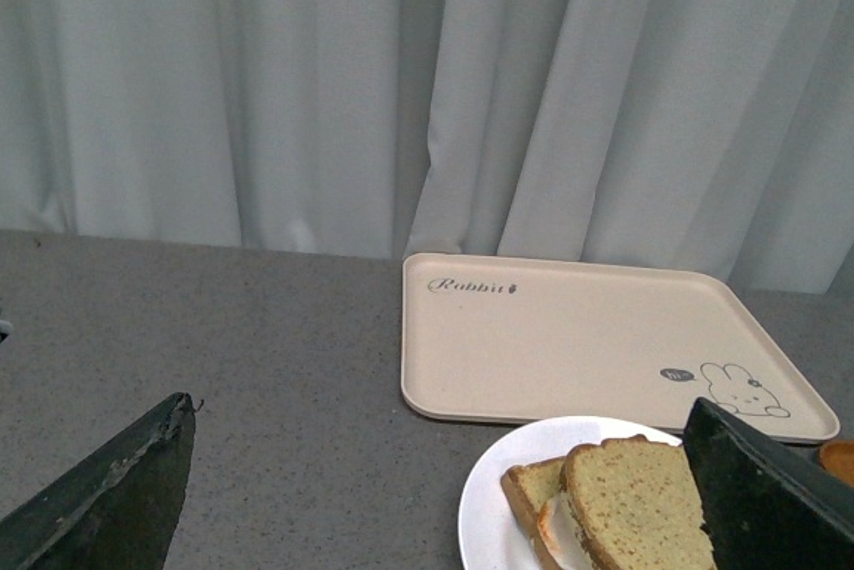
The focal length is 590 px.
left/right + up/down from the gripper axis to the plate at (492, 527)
right by 0.061 m / down by 0.243 m
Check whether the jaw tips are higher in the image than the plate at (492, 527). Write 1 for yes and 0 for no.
1
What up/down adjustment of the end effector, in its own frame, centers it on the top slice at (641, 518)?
down by 0.206 m
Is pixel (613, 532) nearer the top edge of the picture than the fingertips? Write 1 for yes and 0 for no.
0
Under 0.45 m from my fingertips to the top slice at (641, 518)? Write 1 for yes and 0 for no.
1
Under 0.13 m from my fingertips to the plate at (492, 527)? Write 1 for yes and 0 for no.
0
